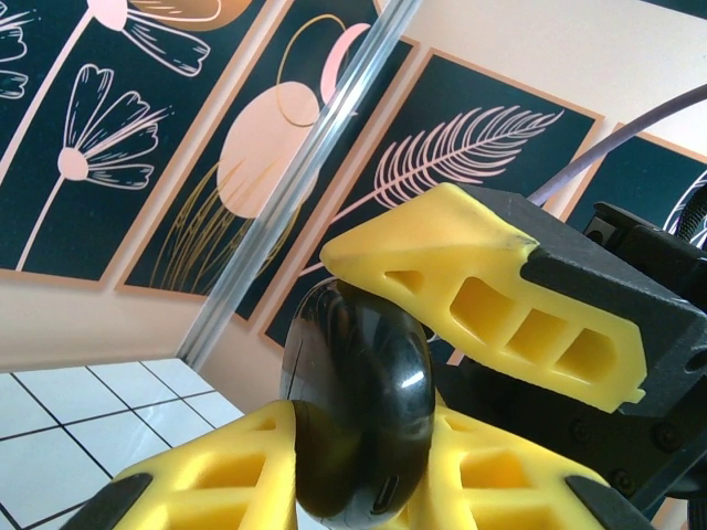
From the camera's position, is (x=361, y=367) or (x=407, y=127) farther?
(x=407, y=127)

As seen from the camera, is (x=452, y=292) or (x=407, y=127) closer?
(x=452, y=292)

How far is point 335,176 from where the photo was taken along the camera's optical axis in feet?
2.708

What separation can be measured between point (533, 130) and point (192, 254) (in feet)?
1.984

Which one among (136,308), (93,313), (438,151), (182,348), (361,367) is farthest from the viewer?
(182,348)

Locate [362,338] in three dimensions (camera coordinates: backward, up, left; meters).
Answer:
(-0.074, -0.012, -0.002)

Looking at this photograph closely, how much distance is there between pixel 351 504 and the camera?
7.2 centimetres

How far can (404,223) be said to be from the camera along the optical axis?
8.8 cm

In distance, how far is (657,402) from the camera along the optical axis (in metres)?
0.089

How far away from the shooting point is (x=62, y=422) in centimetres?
47.2

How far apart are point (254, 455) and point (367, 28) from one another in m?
0.863

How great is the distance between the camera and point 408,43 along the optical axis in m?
0.821

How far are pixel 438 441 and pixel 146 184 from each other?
0.585m

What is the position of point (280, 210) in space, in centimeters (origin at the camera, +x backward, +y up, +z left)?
(-82.8, 10.8, 13.5)

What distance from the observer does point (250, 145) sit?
69.5 centimetres

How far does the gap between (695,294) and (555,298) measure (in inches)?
2.16

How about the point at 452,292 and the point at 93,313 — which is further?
the point at 93,313

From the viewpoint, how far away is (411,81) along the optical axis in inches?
31.78

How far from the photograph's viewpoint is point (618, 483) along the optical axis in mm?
104

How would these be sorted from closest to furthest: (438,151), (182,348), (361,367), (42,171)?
(361,367)
(42,171)
(438,151)
(182,348)

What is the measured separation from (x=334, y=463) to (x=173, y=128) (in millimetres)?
573

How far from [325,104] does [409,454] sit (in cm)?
81.6

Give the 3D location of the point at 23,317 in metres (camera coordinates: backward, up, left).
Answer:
(-0.513, -0.059, 0.388)
